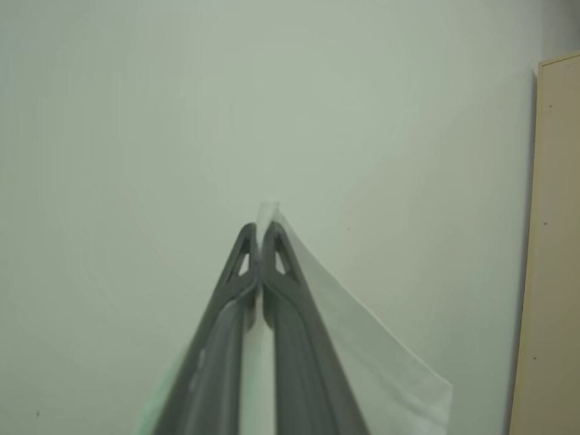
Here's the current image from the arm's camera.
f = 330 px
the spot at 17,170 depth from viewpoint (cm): 37.7
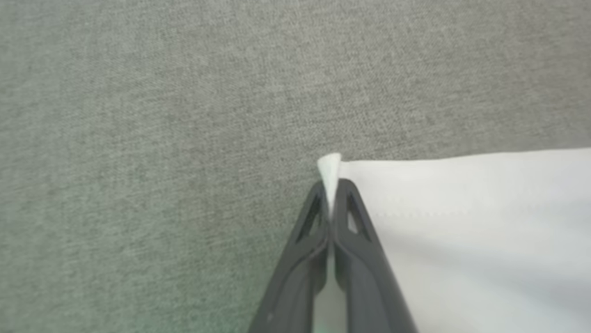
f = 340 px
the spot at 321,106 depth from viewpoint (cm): 12.2
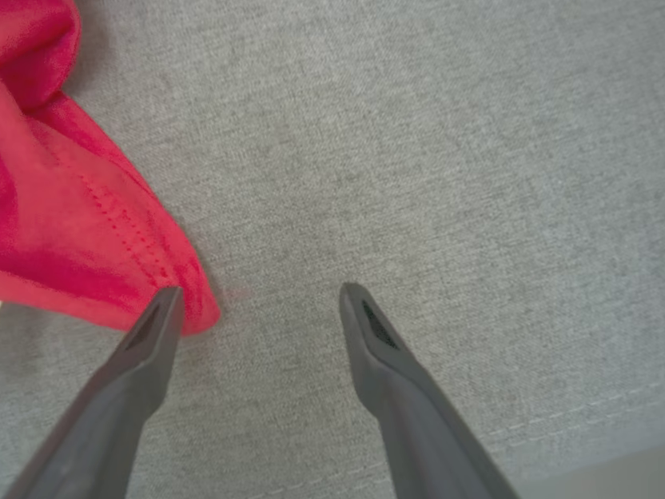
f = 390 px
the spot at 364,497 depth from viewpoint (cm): 11.3
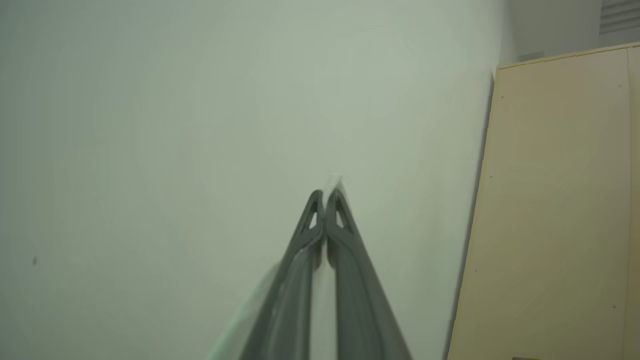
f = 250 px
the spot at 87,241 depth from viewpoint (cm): 24.6
